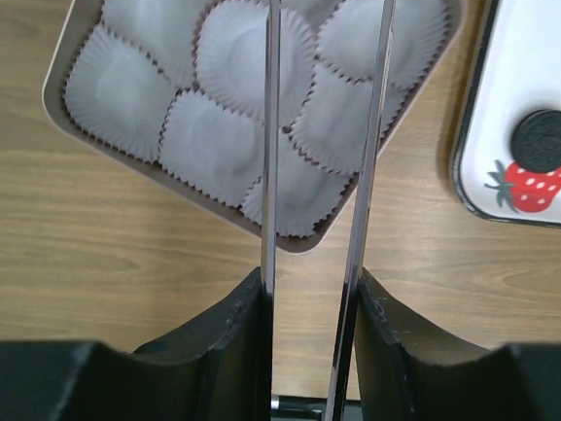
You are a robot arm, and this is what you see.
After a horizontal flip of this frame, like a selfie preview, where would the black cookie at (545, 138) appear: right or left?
Left
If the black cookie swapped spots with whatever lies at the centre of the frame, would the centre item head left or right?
Right
